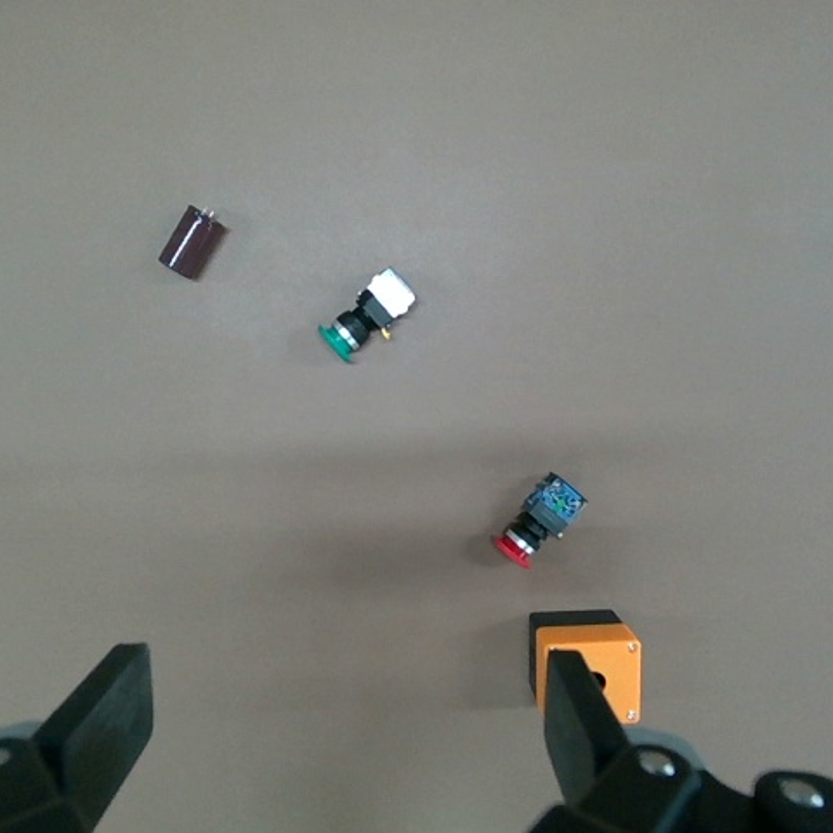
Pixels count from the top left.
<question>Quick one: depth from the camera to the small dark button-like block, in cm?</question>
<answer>about 52.4 cm</answer>
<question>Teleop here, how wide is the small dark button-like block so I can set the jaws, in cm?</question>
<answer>about 3.1 cm</answer>
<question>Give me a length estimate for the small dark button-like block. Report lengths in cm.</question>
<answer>about 5.3 cm</answer>
